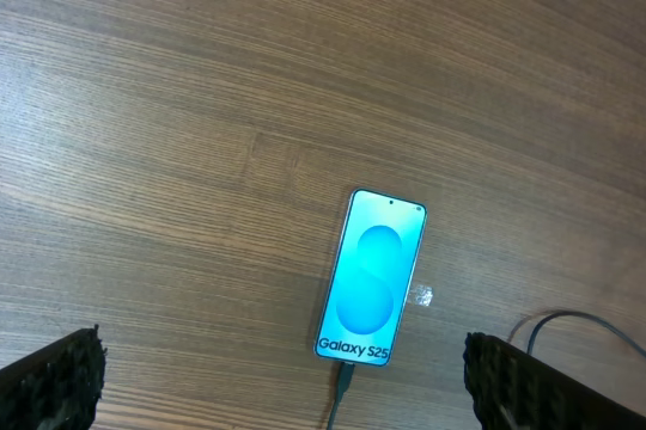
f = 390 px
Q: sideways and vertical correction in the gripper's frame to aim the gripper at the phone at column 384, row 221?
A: right 0.078 m; down 0.076 m
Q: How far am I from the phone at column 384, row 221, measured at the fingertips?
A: 0.247 m
